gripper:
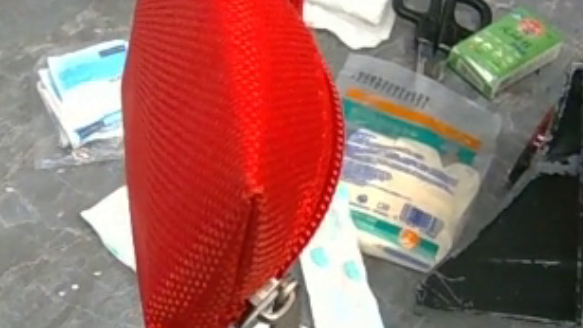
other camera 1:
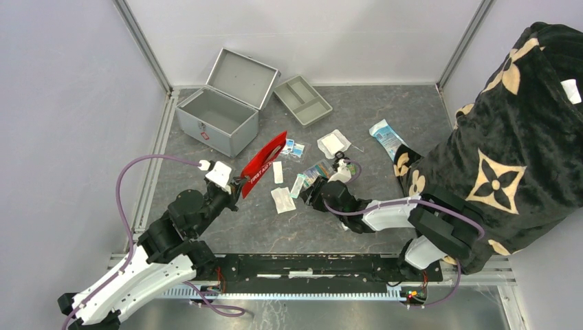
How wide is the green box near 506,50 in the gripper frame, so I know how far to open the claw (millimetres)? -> 37
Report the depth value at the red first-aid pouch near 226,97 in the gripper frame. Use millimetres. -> 106
